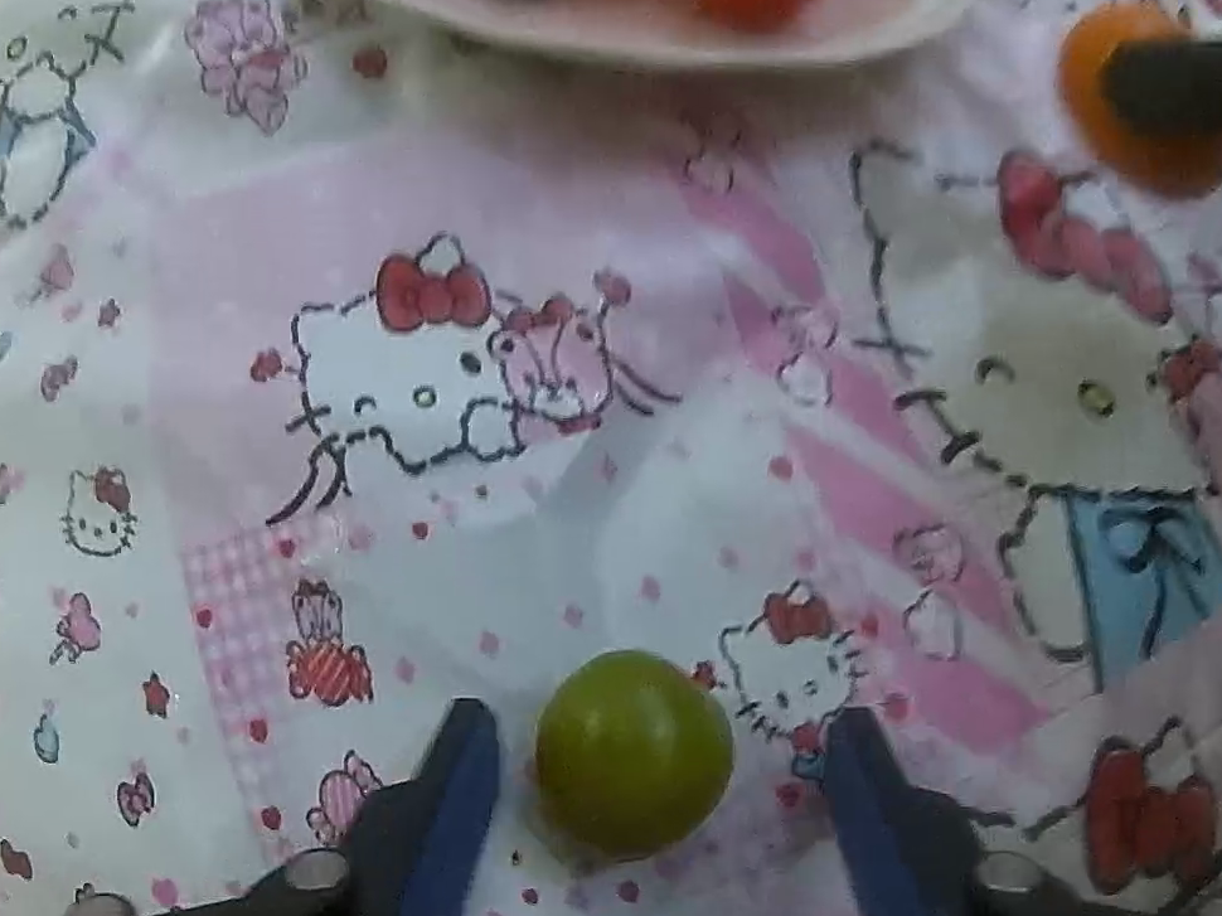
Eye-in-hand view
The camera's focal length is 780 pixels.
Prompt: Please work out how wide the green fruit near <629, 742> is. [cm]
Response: 3.0

